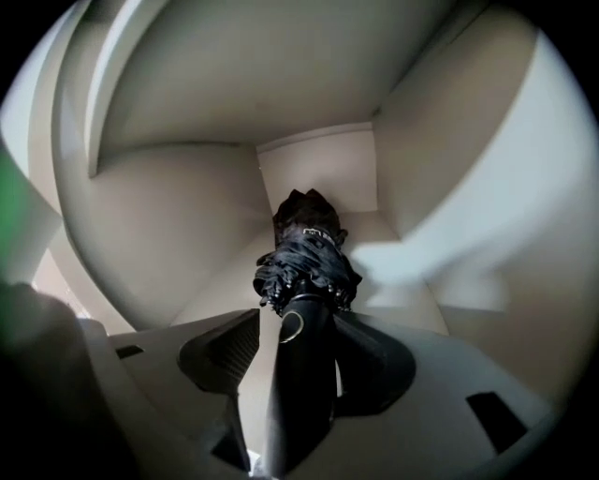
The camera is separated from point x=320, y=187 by 0.354 metres.
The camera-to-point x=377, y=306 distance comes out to 0.131 metres.
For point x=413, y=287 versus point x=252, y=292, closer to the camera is point x=413, y=287.
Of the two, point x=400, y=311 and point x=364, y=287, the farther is point x=364, y=287.
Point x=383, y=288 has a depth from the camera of 0.149 metres.
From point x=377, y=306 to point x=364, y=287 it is 0.030 metres.
